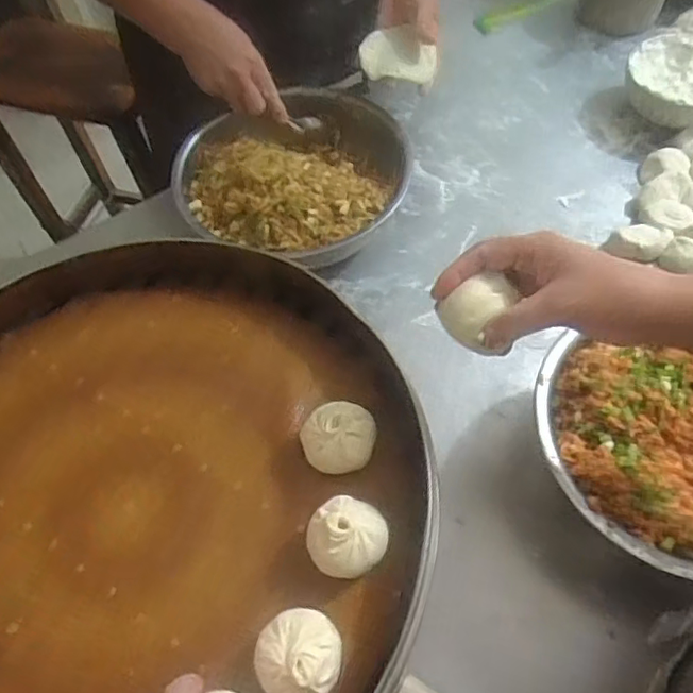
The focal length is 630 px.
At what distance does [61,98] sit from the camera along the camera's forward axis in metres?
1.026

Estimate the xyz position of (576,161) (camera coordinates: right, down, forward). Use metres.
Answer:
(0.290, -0.233, 0.788)

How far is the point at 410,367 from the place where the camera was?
0.644 metres

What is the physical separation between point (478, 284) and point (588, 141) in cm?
47.9

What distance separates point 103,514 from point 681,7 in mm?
965

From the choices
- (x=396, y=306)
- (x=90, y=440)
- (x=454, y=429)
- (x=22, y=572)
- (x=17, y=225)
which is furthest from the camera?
(x=17, y=225)

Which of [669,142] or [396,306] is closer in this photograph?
[396,306]

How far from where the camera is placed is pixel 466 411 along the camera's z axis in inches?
24.34

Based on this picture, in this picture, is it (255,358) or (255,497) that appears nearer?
(255,497)

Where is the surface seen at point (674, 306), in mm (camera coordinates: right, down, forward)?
(198, -24, 378)

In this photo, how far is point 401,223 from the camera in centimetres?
74.3

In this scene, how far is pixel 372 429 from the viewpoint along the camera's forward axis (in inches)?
19.90

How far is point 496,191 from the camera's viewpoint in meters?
0.769

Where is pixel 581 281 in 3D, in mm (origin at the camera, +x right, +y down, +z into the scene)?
(148, -41, 394)

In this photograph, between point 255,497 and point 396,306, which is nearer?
point 255,497

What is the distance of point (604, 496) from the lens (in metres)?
0.473

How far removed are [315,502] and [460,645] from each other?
0.540 feet

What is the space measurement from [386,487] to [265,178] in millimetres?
356

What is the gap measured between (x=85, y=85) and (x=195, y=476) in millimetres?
833

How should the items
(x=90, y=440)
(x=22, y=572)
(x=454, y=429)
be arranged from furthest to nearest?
(x=454, y=429) > (x=90, y=440) > (x=22, y=572)

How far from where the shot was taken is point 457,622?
51.3 cm

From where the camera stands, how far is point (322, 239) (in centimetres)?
65.1

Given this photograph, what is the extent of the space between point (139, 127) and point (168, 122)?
6.5cm
